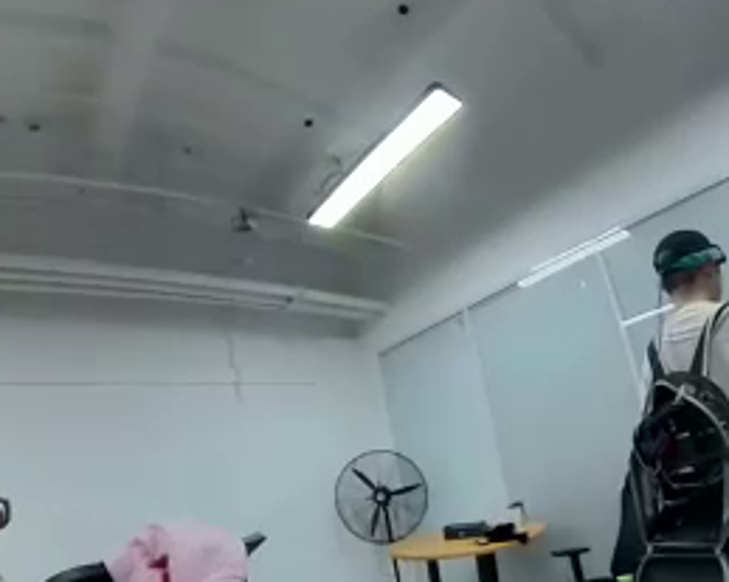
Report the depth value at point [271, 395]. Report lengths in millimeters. 3856mm
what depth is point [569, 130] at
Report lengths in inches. 125in
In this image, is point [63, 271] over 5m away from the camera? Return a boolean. false
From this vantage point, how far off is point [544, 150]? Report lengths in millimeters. 3338mm
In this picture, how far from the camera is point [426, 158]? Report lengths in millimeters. 4124mm
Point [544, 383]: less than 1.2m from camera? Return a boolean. false
